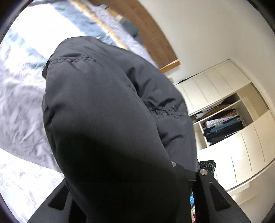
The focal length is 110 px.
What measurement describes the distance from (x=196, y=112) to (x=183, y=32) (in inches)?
54.28

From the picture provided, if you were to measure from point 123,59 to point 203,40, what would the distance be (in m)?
2.051

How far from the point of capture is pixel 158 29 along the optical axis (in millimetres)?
1115

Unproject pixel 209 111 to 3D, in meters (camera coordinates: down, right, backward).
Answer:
(-0.098, 1.239, -1.566)

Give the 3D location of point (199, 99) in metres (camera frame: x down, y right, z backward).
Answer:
(-0.313, 1.096, -1.685)

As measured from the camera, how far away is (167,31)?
1.162 meters

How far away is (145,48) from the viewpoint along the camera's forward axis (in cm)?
135.1

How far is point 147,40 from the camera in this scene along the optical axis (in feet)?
4.113

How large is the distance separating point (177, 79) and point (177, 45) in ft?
2.527

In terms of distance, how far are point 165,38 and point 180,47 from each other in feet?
1.124

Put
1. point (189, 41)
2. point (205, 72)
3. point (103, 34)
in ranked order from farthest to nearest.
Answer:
point (205, 72) → point (189, 41) → point (103, 34)

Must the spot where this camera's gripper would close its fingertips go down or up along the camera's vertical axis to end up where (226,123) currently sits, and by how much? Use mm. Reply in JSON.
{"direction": "down", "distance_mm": 74}

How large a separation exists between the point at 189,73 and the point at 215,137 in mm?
1366

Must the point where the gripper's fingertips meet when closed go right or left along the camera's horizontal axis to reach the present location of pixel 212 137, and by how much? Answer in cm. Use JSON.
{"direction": "right", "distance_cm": 115.4}

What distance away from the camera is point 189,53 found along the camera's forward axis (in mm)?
1489

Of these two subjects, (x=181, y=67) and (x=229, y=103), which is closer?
(x=229, y=103)

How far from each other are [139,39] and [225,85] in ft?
5.579

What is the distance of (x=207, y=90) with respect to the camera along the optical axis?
164.7 centimetres

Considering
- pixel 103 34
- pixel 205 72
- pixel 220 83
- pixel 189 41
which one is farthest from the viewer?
pixel 205 72

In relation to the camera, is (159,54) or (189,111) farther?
(189,111)

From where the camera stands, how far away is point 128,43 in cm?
97.1

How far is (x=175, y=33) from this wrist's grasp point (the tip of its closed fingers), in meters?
1.785

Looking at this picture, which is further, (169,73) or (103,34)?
(169,73)

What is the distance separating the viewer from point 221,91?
4.756 feet

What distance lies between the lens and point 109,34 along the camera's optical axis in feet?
2.127

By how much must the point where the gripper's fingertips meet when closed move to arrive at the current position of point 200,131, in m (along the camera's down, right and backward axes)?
(0.229, 1.110, -1.552)

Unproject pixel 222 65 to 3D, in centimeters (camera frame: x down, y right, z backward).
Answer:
(-113.3, 180.7, -157.3)
